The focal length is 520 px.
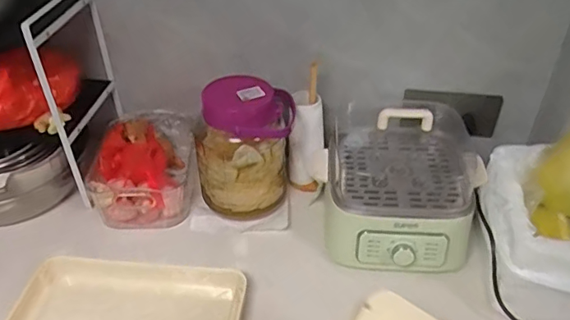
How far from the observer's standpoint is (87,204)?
3.037 ft

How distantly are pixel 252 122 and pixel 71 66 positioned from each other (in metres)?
0.35

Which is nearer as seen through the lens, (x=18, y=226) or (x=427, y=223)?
(x=427, y=223)

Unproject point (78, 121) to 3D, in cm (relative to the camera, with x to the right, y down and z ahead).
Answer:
(-35.1, -6.5, 88.1)

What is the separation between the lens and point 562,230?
2.477 feet

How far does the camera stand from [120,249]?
2.964 ft

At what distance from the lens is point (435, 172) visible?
855 millimetres

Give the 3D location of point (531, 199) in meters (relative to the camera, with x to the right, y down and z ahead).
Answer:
(0.354, 0.057, 0.743)

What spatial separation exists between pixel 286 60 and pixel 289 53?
15 millimetres

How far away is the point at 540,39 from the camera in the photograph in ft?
2.77

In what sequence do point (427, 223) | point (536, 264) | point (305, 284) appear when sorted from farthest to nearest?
point (305, 284) → point (427, 223) → point (536, 264)

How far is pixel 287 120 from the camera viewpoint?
867 mm

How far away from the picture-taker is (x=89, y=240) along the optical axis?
90.0cm

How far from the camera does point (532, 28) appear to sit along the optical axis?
84.0 cm

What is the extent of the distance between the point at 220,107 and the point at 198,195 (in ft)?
0.70

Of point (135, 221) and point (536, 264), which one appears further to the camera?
point (135, 221)

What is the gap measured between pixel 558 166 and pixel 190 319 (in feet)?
1.86

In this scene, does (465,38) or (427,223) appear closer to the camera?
(427,223)

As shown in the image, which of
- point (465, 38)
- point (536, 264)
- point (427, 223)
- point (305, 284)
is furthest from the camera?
point (305, 284)

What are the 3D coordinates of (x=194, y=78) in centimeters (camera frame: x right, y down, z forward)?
(-17.6, -15.9, 100.7)

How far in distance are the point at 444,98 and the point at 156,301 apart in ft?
1.89

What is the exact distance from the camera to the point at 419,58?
0.88 meters

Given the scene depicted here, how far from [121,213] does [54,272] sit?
139mm
